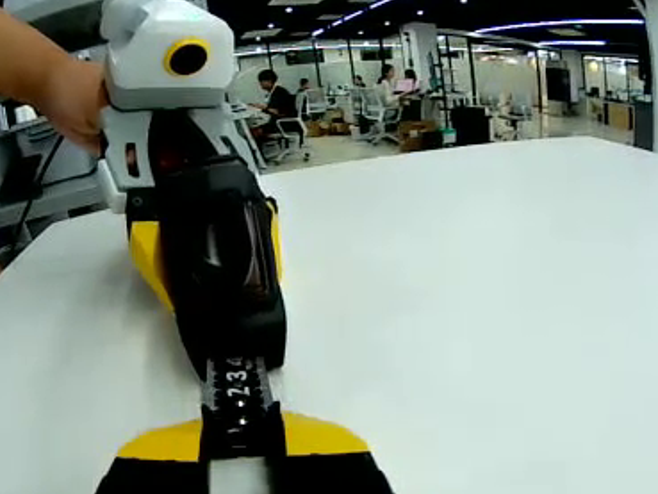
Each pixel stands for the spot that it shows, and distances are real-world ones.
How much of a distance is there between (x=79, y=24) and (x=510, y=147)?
1.18m

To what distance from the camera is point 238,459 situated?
110mm

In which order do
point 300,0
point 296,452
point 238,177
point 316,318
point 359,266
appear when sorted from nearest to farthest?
point 296,452
point 238,177
point 316,318
point 359,266
point 300,0

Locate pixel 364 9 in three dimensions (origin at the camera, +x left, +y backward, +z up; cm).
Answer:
(-77.9, -531.6, 382.3)

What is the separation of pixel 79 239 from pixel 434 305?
1.175 ft

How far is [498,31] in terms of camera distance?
5.29m

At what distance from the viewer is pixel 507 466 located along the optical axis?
0.10 metres

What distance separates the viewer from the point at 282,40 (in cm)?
531.9

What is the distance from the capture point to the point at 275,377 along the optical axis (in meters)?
0.15

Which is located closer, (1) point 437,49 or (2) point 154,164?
(2) point 154,164

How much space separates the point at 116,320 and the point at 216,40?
0.17 m

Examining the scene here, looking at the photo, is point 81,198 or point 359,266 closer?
point 359,266

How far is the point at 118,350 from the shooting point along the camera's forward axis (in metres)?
0.17

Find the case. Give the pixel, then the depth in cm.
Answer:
(220, 247), 14.4 cm

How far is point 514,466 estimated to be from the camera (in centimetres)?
10.0

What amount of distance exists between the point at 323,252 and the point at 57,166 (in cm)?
111.2

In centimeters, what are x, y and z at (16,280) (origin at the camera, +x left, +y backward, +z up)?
(27.5, -25.3, -3.3)

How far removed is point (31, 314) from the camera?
0.20 m
